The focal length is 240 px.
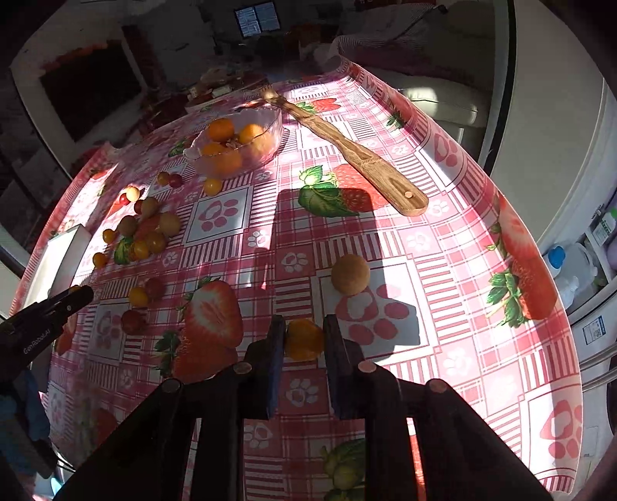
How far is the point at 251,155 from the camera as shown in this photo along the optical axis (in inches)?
8.97

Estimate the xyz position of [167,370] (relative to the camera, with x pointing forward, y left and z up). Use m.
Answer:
(0.147, 0.103, -0.082)

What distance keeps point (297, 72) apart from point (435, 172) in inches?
128.80

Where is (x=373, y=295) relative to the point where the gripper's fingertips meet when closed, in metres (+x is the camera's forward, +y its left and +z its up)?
(0.023, -0.046, 0.015)

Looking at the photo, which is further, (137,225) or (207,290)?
(137,225)

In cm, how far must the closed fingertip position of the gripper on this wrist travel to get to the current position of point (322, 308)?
2.9

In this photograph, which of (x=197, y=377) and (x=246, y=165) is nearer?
(x=197, y=377)

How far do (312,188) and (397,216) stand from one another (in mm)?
84

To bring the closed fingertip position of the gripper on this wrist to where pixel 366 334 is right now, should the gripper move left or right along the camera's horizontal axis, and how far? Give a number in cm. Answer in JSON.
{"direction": "right", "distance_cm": 3.9}

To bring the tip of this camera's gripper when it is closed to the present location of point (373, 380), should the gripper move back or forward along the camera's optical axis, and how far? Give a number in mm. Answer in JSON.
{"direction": "back", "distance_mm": 65}

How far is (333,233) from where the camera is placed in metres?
0.185

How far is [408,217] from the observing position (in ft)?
0.586

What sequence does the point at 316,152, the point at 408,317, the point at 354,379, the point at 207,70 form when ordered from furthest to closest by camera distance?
the point at 207,70 > the point at 316,152 > the point at 408,317 > the point at 354,379

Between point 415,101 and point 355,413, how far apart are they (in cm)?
68.3

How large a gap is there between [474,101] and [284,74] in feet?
9.538

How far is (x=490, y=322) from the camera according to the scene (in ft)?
0.377

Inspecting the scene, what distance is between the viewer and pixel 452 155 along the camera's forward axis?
163mm

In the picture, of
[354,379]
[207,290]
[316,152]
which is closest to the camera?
[354,379]

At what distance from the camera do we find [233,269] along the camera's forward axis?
0.608 feet

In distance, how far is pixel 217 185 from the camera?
0.242 metres

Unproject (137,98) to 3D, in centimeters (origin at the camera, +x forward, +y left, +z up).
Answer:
(228.2, 251.4, 251.8)

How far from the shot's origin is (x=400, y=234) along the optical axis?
172 millimetres

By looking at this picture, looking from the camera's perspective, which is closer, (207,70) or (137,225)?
(137,225)

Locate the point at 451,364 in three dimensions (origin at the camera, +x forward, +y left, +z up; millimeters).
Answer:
(113, -90, -61)

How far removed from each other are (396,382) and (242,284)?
138 mm

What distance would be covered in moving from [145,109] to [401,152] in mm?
3914

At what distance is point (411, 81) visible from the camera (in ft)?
1.545
